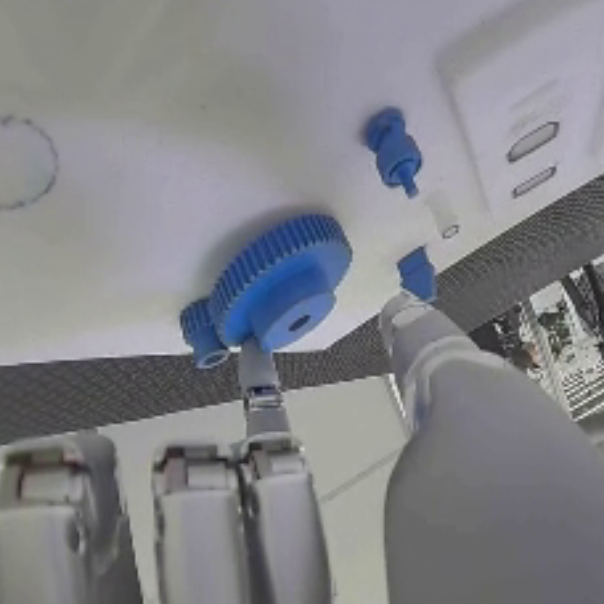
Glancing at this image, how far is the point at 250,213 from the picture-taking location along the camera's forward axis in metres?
0.12

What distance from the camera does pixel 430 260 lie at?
22.4 centimetres

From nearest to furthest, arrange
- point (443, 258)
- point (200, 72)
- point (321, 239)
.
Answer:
point (200, 72) < point (321, 239) < point (443, 258)

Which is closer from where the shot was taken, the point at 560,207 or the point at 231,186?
the point at 231,186

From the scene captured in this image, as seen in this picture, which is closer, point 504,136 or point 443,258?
point 504,136

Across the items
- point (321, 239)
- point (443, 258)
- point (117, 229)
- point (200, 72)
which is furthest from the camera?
point (443, 258)

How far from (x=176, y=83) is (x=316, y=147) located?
48mm

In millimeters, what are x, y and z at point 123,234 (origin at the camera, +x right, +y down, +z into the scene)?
(-55, -18, 105)

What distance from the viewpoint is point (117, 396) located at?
0.683 feet

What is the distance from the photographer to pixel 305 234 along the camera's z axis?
0.14 m

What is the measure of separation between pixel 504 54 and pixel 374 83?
4.3cm

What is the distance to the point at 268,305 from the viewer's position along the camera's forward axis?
0.457 ft

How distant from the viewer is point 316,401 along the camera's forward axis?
1105mm

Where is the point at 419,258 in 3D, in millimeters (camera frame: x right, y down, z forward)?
(67, -22, 202)

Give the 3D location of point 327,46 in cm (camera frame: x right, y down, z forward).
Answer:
(0.5, -5.0, 8.2)

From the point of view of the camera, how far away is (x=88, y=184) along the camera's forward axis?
0.277 ft

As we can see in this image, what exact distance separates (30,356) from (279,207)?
0.11 meters

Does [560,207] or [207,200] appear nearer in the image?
[207,200]

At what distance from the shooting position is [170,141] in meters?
0.09

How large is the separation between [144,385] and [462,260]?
236 mm

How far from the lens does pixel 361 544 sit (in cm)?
104.3

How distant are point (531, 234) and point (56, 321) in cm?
32.5

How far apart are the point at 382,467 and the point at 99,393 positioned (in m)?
1.10
